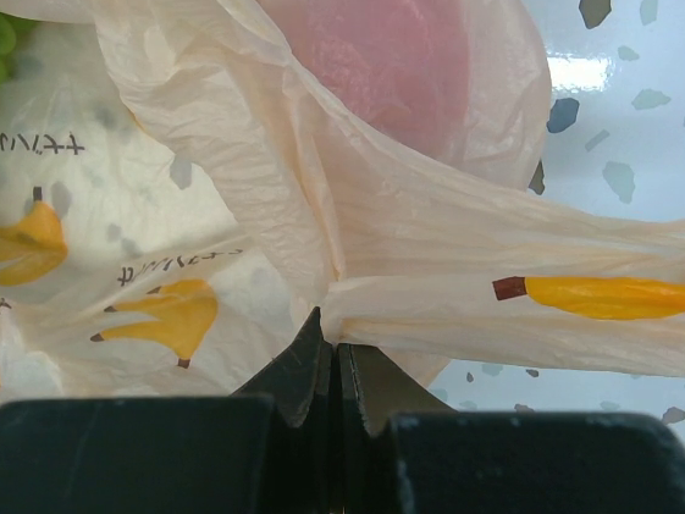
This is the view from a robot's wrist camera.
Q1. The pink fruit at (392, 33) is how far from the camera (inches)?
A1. 7.9 in.

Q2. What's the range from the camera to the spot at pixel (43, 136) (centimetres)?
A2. 24.1 cm.

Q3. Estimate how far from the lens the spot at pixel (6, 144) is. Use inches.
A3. 9.6 in.

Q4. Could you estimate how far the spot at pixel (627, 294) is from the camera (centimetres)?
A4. 12.1 cm.

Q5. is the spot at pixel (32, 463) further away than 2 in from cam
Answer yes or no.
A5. No.

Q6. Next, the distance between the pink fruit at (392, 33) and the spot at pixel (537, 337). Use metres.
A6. 0.142 m.

